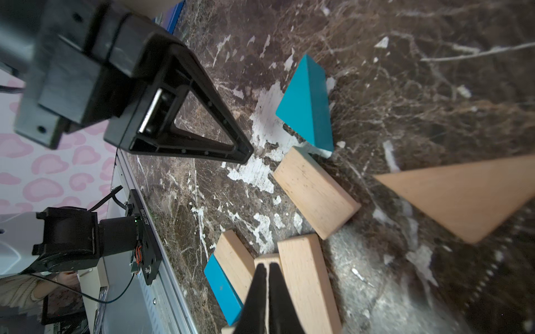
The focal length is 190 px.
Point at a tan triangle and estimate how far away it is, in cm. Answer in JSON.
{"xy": [463, 196], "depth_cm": 7.1}
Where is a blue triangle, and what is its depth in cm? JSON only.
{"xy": [306, 106], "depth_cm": 11.7}
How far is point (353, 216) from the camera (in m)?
0.124
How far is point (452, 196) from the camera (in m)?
0.073
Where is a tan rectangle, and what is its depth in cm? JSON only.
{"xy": [315, 191], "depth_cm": 12.7}
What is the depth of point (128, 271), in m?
0.449
